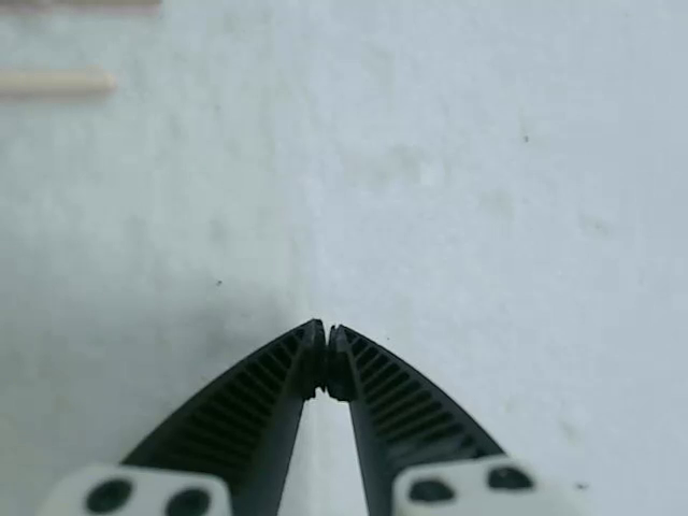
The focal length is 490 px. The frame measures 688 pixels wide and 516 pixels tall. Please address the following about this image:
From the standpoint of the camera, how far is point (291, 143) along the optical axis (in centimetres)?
17.0

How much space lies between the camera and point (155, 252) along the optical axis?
0.156 meters

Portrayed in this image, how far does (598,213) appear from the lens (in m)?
0.208

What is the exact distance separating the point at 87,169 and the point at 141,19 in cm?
5.1

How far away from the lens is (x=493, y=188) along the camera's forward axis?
0.635 feet

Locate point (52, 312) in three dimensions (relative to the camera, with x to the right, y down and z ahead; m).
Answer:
(-0.086, 0.018, 0.148)

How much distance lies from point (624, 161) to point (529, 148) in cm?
4.8

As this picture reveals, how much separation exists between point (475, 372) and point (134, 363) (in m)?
0.122

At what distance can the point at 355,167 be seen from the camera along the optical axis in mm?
177

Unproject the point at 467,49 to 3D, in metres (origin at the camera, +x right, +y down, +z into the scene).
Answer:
(0.050, -0.079, 0.192)

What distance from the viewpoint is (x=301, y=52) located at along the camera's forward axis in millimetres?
171

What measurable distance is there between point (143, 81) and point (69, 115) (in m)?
0.025

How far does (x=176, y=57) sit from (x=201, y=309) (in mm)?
82

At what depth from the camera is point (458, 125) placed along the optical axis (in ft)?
0.623

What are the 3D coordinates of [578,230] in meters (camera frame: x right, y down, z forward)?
(0.101, -0.009, 0.205)

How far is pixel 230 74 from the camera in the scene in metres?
0.164

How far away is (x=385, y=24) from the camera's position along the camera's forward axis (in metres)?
0.180

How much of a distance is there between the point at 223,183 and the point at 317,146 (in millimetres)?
36
